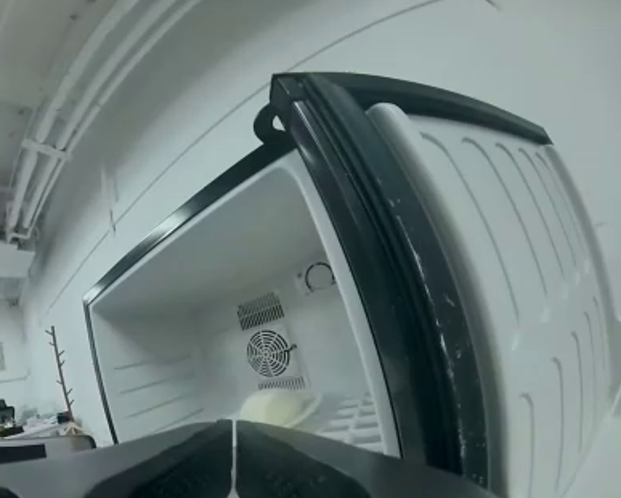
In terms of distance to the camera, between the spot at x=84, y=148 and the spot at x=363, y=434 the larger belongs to the spot at x=84, y=148.
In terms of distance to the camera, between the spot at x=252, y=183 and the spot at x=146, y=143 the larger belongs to the spot at x=146, y=143.
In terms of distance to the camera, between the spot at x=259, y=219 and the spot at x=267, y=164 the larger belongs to the spot at x=259, y=219.
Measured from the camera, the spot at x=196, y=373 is 39.9 cm away.
